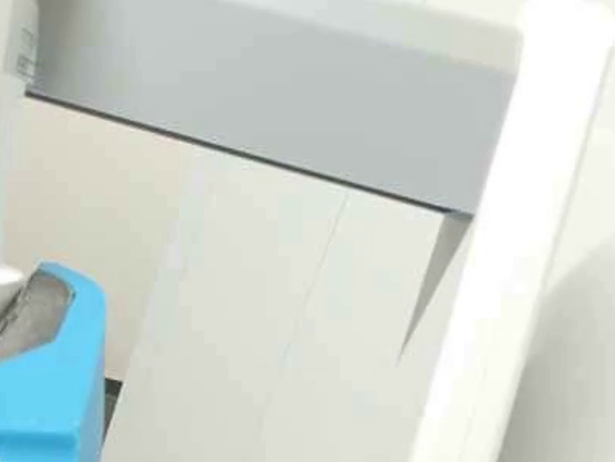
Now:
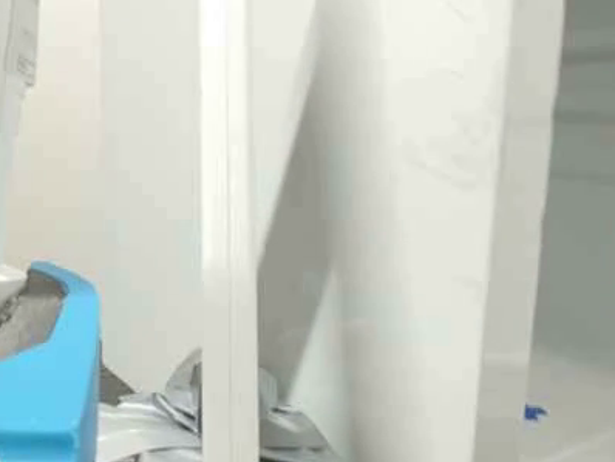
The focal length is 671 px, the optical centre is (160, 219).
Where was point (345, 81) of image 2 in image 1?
[570, 413]
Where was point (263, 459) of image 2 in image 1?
out of view
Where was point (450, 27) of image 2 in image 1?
out of view
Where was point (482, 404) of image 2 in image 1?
out of view
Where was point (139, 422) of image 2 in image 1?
out of view
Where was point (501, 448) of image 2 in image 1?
out of view
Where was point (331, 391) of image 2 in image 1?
out of view
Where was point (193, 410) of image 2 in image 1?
out of view
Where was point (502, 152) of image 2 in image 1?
out of view
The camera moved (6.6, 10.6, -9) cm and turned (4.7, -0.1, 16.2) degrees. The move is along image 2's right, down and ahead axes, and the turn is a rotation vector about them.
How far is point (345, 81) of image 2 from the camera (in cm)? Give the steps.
In image 1: (570, 413)
Lens distortion: too large to triangulate
Estimated depth ≈ 31.0 cm
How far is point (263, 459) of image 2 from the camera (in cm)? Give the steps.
In image 1: out of view, so can't triangulate
Estimated depth ≈ 29.3 cm
